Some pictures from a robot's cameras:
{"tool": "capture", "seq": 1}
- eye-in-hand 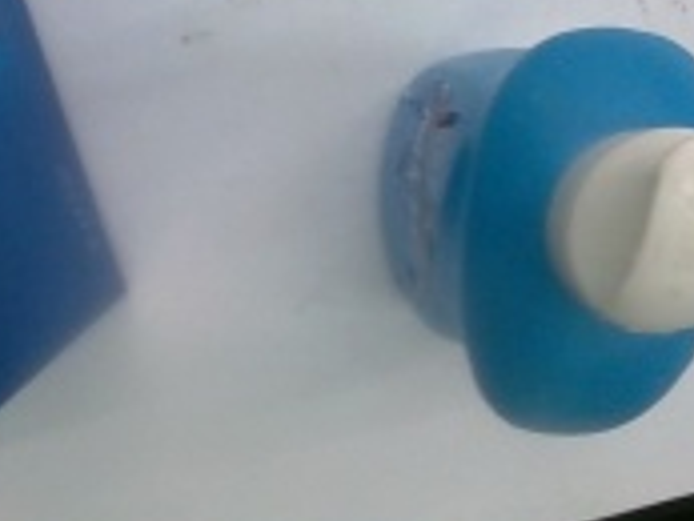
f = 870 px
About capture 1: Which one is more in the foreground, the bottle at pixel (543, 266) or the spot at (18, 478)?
the bottle at pixel (543, 266)
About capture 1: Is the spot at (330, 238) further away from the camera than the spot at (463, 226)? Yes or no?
yes
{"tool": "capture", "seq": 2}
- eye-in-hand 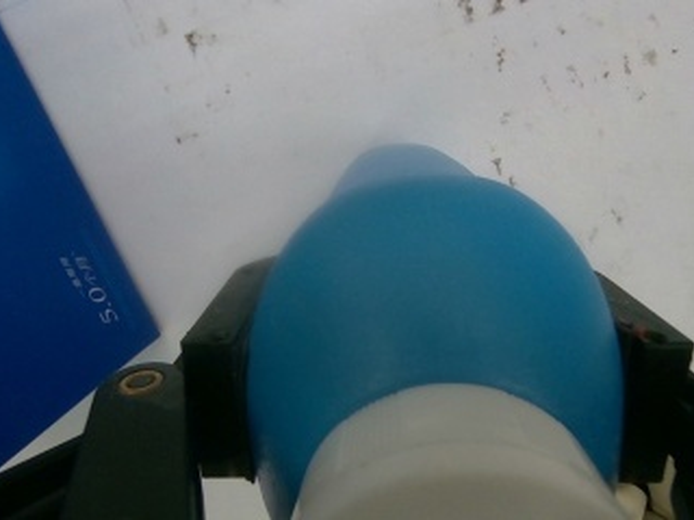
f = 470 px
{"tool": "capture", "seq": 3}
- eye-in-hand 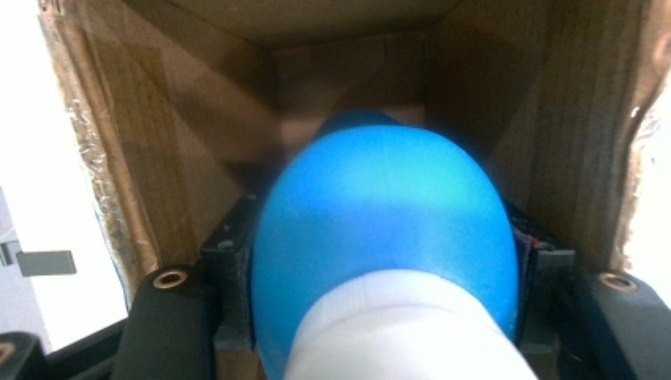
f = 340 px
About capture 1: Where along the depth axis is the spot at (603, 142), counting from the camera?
roughly 149mm
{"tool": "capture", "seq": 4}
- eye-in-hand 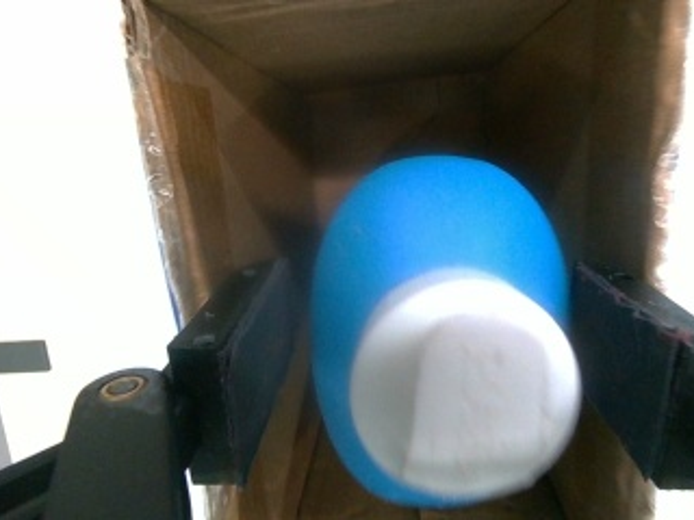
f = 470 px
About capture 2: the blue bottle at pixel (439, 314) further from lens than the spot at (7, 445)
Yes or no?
no
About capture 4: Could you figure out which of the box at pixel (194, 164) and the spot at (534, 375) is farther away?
the box at pixel (194, 164)
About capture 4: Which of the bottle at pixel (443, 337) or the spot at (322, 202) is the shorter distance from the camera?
the bottle at pixel (443, 337)
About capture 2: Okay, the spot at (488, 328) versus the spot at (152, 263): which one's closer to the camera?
the spot at (488, 328)
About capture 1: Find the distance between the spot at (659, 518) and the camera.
roughly 591mm
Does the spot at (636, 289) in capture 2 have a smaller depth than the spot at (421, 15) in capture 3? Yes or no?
no
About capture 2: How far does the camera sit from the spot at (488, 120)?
roughly 204mm
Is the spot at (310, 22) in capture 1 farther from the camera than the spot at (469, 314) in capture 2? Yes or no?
yes
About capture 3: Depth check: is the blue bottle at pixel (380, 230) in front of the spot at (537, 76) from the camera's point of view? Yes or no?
yes
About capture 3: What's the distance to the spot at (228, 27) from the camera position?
roughly 124mm
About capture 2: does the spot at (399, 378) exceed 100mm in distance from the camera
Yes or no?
no
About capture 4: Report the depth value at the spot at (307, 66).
roughly 168mm
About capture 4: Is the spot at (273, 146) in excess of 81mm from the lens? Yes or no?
yes
